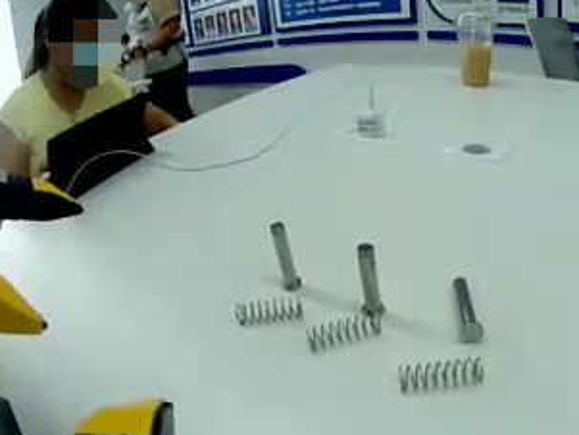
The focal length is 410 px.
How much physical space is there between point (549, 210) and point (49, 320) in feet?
1.74

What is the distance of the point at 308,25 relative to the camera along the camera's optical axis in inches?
105.91

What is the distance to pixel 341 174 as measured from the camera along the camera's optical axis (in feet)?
1.69

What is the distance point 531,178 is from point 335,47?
2.49 metres

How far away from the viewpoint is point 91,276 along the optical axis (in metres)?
0.42

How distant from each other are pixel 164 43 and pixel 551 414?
253.1 cm

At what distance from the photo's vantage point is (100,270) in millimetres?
426

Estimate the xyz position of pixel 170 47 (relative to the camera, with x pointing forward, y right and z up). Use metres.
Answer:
(2.273, -0.782, 1.019)

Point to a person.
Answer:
[75,87]

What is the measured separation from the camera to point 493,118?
0.62 metres

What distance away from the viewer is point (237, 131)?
777 mm

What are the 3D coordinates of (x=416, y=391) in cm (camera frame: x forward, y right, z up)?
(22.1, 7.2, -10.7)

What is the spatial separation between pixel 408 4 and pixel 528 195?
217.2cm

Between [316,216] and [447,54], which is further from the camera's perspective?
[447,54]

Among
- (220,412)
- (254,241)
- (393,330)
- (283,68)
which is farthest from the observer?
(283,68)

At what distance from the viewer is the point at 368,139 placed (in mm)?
611

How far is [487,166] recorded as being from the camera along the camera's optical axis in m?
0.46
